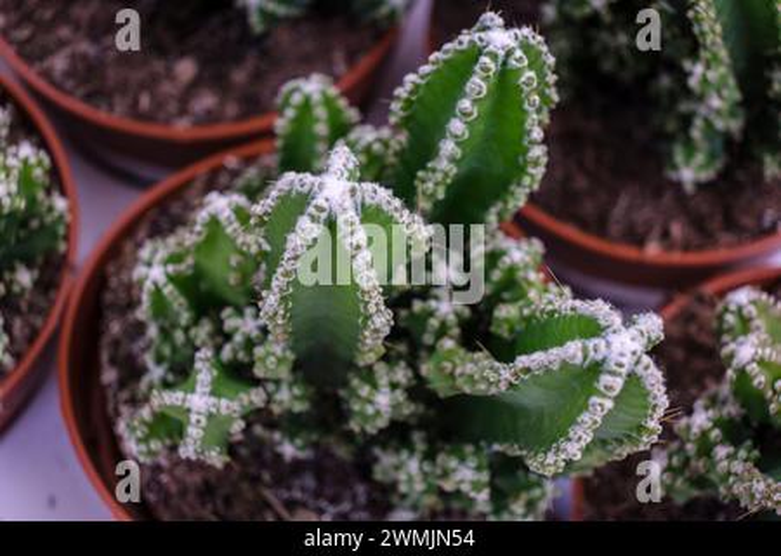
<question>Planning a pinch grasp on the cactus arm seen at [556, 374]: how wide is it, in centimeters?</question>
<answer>2.8 centimeters.</answer>
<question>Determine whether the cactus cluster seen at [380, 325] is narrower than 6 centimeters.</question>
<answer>No.</answer>
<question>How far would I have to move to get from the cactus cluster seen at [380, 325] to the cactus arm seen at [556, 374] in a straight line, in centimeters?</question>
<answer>3.2 centimeters.</answer>
